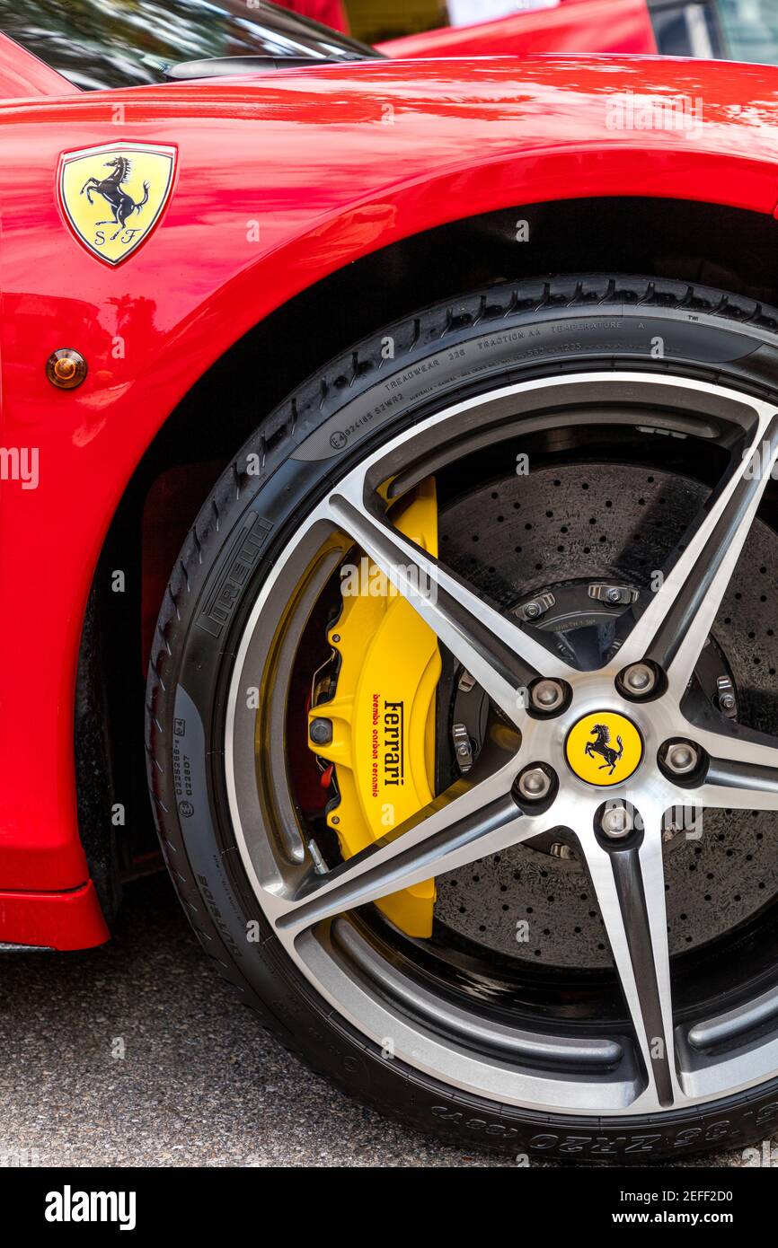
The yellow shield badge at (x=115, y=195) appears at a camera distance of 1158 millimeters.
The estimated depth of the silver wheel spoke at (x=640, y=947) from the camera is 1213 millimeters.
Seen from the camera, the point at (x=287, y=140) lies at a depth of 1167 millimeters.
